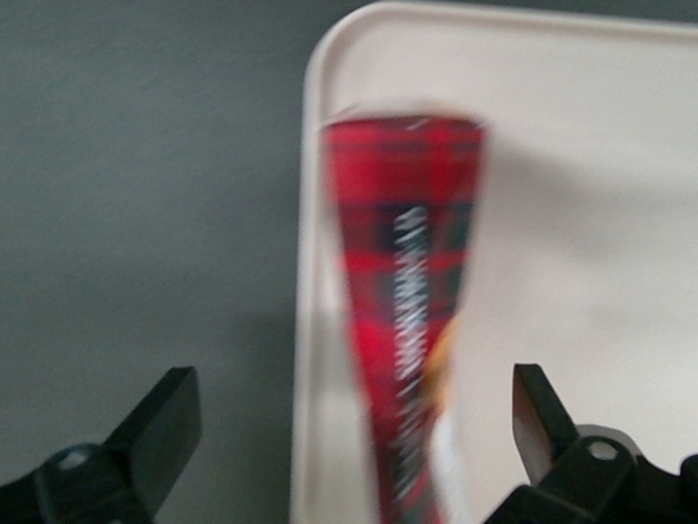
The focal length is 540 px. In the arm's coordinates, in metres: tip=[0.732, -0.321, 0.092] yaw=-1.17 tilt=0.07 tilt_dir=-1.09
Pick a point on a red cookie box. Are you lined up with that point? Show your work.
Red cookie box: at (407, 316)
Spot straight below the gripper: (351, 370)
Gap right in the picture ≈ 0.016 m
Gap up in the picture ≈ 0.023 m
Picture right, in the arm's axes = (cos(yaw), sin(yaw)) = (cos(-1.17), sin(-1.17)) = (0.390, -0.921)
Picture up, in the arm's axes = (-sin(yaw), cos(yaw)) = (0.921, 0.390)
Move = gap right × picture right + gap up × picture up = 0.016 × (0.390, -0.921) + 0.023 × (0.921, 0.390) = (0.027, -0.006) m
New position = tip + move = (0.732, -0.321) + (0.027, -0.006) = (0.759, -0.327) m
Length of the move = √(0.027² + (-0.006)²) = 0.028 m
Lined up (within 0.02 m)? 0.028 ≥ 0.02, so no
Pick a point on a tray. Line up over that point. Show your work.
Tray: at (665, 205)
Spot straight below the gripper: (351, 370)
Gap right in the picture ≈ 0.144 m
Gap up in the picture ≈ 0.034 m
Picture right, in the arm's axes = (cos(yaw), sin(yaw)) = (cos(-1.17), sin(-1.17)) = (0.390, -0.921)
Picture up, in the arm's axes = (-sin(yaw), cos(yaw)) = (0.921, 0.390)
Move = gap right × picture right + gap up × picture up = 0.144 × (0.390, -0.921) + 0.034 × (0.921, 0.390) = (0.087, -0.119) m
New position = tip + move = (0.732, -0.321) + (0.087, -0.119) = (0.819, -0.440) m
Length of the move = √(0.087² + (-0.119)²) = 0.147 m
Lined up to begin with (within 0.02 m)? 0.147 ≥ 0.02, so no
